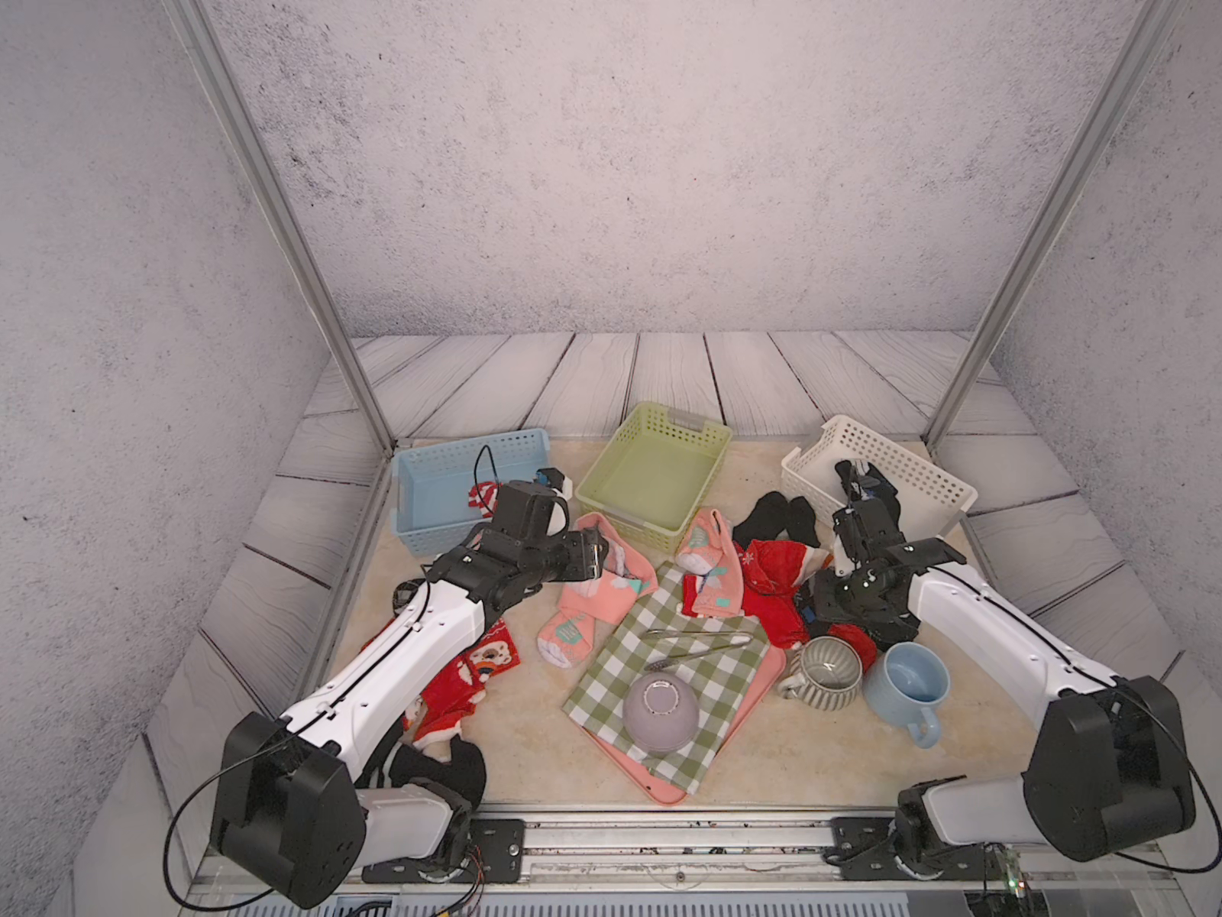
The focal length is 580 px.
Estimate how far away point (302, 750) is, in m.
0.432
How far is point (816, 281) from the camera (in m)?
1.008
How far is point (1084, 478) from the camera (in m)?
0.865
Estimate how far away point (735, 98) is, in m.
0.797
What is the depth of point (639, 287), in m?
1.015
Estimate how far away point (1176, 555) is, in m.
0.724
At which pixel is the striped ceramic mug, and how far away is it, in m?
(825, 672), 0.900 m
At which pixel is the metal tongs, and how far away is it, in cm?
(733, 643), 92.8 cm
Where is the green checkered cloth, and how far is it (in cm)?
(721, 657), 91.3 cm
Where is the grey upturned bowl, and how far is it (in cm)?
(661, 711), 80.0 cm
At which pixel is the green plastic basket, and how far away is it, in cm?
(651, 477), 121.6 cm
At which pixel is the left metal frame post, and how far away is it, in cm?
(242, 120), 79.0 cm
